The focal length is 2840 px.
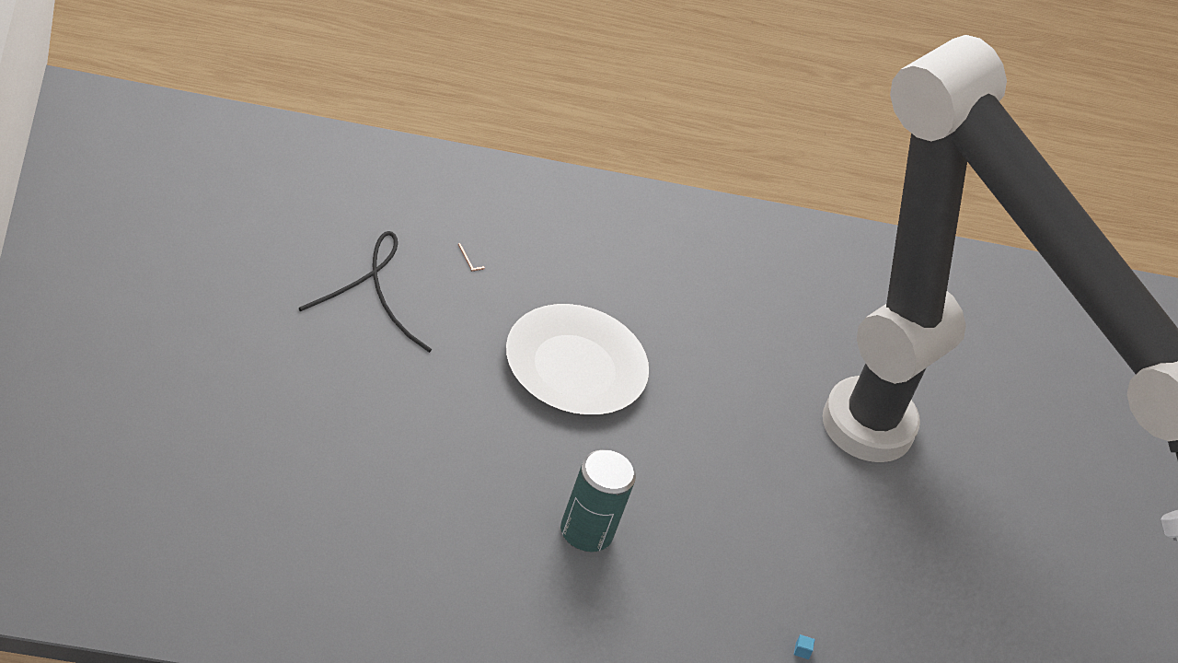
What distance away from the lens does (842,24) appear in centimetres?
549.8

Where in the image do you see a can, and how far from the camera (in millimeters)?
[597, 500], 3339 millimeters

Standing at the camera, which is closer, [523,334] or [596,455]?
[596,455]

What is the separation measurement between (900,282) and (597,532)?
0.48m

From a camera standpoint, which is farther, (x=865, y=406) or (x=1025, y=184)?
(x=865, y=406)

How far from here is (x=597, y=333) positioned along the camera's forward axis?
11.968ft

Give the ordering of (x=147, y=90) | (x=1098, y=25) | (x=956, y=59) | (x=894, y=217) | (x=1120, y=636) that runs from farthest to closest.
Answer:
(x=1098, y=25), (x=894, y=217), (x=147, y=90), (x=1120, y=636), (x=956, y=59)

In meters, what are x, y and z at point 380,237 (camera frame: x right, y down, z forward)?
(-0.271, -0.122, 3.680)

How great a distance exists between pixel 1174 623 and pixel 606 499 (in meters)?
0.77

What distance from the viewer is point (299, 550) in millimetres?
3316

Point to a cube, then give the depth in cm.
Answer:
(803,646), 336.7 cm

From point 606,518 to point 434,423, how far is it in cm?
27.1

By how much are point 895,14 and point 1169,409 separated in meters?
2.37

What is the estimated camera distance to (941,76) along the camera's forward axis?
10.650 ft

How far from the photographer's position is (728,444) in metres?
3.58

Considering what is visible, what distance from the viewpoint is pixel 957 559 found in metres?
3.54

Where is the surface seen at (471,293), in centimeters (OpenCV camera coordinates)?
(-15.1, -4.9, 365.7)

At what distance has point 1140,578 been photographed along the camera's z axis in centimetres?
359.1

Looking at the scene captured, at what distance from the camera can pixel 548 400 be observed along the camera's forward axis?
11.617ft
